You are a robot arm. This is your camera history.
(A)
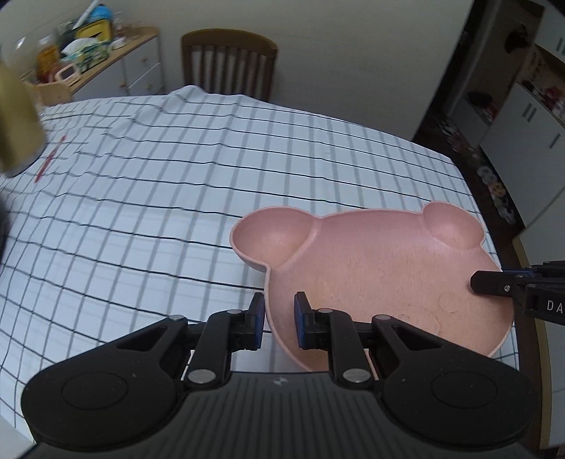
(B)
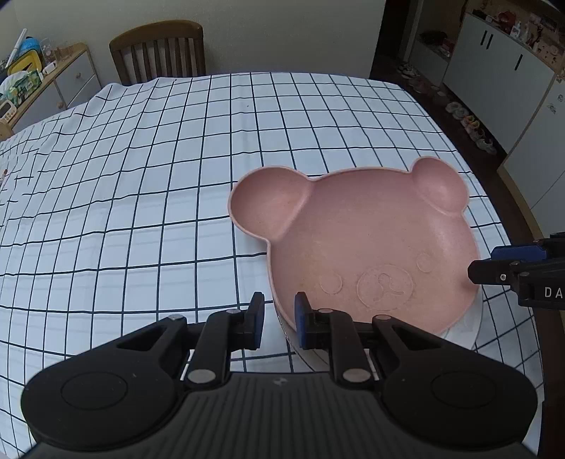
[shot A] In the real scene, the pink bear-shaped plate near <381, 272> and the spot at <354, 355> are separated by 141 millimetres, point to point.
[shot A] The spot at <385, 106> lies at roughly 1084 millimetres from the camera.
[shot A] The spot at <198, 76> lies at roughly 1012 millimetres from the camera.
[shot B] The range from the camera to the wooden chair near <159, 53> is 823 millimetres.
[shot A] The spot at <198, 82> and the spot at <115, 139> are 835 millimetres apart.
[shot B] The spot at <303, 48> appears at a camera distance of 944 millimetres.
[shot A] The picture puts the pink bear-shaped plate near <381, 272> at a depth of 197 millimetres.
